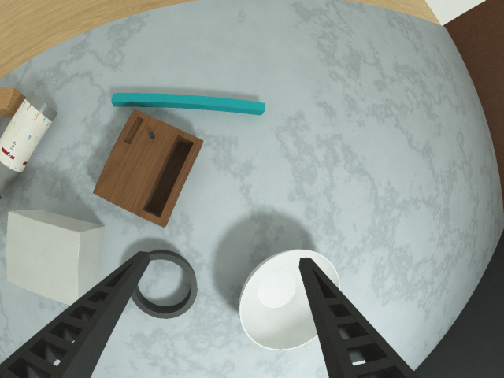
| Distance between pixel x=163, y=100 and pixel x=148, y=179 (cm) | 11 |
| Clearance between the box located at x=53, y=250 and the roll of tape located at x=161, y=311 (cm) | 5 |
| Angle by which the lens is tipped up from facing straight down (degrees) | 17 |
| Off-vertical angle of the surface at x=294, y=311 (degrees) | 47 |
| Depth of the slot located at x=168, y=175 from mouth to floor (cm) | 3 |
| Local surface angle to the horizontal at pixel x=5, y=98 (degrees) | 1 |
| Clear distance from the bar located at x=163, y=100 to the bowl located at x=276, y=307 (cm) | 20 |
